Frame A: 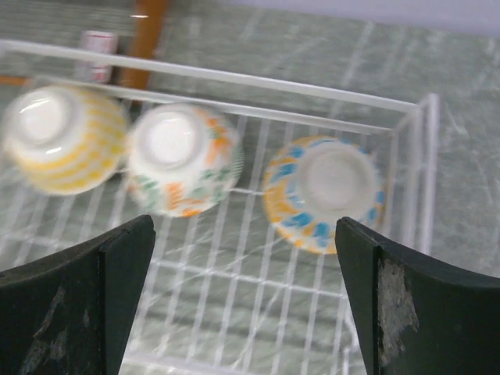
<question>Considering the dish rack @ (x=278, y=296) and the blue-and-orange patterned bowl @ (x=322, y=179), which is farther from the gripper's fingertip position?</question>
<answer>The dish rack.</answer>
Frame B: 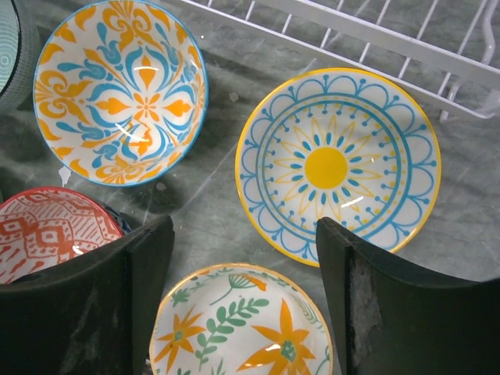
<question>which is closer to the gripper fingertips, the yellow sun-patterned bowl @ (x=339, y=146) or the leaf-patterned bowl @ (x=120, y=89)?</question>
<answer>The yellow sun-patterned bowl.</answer>
